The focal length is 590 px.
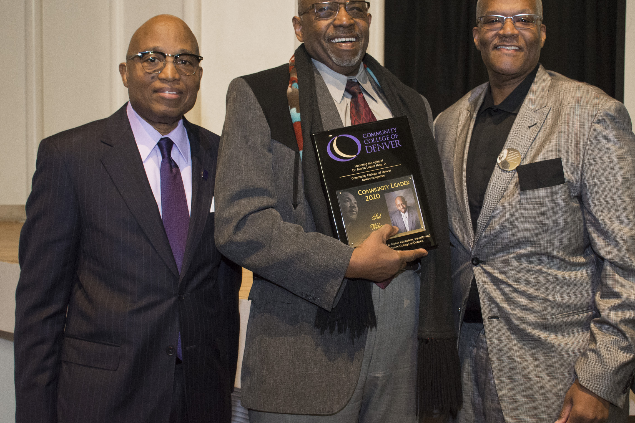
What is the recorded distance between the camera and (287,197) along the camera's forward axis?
4.50ft

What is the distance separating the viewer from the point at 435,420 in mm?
2184

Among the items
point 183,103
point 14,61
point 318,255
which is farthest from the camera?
point 14,61

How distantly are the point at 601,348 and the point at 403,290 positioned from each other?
0.47m

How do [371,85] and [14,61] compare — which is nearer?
[371,85]

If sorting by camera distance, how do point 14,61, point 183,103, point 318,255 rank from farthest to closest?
point 14,61
point 183,103
point 318,255

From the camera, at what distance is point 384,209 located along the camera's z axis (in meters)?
1.37

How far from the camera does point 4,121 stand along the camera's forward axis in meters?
4.54

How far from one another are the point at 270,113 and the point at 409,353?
0.68m

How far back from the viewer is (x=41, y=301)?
55.3 inches

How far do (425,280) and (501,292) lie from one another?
0.20m

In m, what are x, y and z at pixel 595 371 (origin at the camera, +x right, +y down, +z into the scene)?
(0.64, 0.37, 1.32)

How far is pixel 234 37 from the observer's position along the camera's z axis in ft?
12.7

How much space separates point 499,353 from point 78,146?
1.14 meters

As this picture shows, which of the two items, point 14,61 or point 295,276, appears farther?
point 14,61

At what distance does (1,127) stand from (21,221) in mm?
732

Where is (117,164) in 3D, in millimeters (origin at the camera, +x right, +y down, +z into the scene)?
(-477, -111, 1429)

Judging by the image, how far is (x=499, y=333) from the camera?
4.73 feet

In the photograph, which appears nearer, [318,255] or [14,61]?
[318,255]

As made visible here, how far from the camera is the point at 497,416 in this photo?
4.77 feet

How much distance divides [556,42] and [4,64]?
4.25m

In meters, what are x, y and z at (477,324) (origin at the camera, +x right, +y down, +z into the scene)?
(0.42, 0.30, 1.54)

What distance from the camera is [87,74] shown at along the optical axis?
4.49 metres
